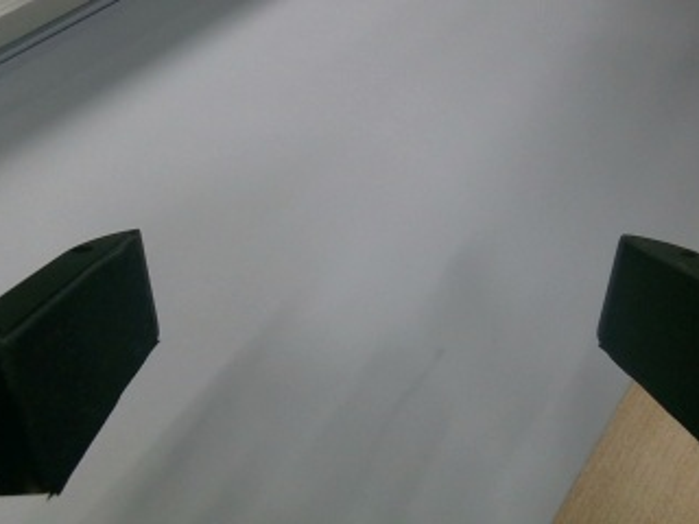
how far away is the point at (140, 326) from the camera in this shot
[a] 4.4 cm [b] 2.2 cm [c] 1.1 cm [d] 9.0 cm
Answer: [d] 9.0 cm
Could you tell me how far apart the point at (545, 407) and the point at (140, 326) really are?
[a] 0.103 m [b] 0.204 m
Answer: [a] 0.103 m
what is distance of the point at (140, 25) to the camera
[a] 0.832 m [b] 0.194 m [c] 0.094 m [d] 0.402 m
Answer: [b] 0.194 m
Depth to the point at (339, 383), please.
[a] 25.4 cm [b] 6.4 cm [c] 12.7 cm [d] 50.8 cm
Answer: [c] 12.7 cm
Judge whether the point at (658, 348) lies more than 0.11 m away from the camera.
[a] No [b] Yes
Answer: [a] No
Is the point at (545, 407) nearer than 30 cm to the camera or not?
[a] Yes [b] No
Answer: [a] Yes
